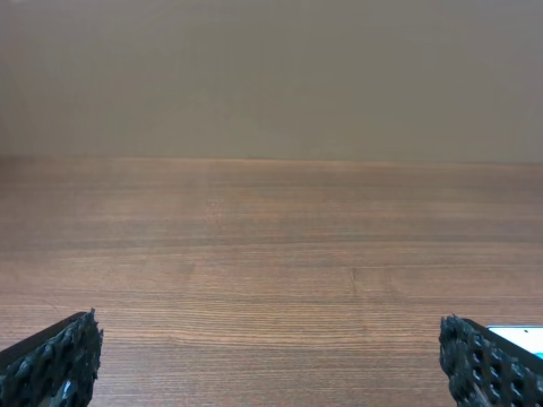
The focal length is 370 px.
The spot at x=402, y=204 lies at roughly 49.7 cm from the camera.
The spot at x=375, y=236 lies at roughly 43.0 cm from the camera.
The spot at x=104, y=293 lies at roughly 34.9 cm from the camera.
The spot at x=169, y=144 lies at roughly 62.6 cm from the camera.
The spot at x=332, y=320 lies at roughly 32.0 cm from the camera.
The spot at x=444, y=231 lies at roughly 44.0 cm from the camera.
